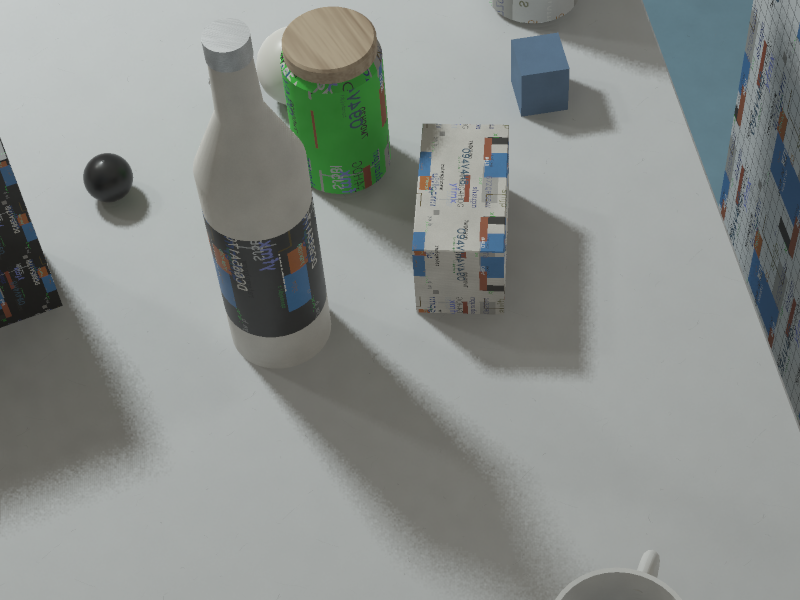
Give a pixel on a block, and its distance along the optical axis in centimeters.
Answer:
[539,74], 127.5 centimeters

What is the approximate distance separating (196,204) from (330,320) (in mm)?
169

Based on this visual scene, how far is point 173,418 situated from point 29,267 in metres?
0.158

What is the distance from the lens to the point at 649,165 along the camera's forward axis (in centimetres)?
127.1

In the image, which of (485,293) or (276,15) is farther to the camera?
(276,15)

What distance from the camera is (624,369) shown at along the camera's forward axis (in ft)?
3.781

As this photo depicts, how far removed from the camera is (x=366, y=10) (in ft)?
4.590

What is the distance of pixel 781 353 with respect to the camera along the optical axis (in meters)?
2.077

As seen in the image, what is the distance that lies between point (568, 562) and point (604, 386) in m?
0.146

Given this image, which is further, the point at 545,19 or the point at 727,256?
the point at 545,19

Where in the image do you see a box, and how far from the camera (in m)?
[461,219], 1.148 m

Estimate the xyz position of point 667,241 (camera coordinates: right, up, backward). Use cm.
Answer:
(20.8, 4.6, -122.3)

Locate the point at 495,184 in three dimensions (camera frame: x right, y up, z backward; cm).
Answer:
(7.1, 8.6, -116.7)

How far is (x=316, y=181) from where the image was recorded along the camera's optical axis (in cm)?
125.8

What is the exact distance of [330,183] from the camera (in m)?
1.253

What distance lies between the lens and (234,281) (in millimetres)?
1094

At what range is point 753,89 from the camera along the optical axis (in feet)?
6.622

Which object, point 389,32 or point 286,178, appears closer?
point 286,178

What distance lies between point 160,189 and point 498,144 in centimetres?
28.7
